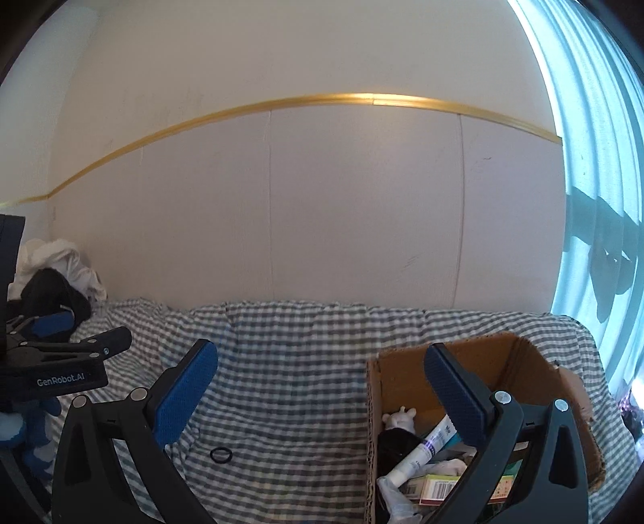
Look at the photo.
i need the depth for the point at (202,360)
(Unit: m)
Close to 0.09 metres.
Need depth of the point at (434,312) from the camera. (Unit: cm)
I'd estimate 45 centimetres.
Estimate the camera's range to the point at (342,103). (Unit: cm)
The depth is 41 centimetres.
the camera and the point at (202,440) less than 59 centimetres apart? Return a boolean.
True
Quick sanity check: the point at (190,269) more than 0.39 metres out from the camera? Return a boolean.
True
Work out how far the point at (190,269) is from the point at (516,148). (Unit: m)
Just about 0.82 metres.
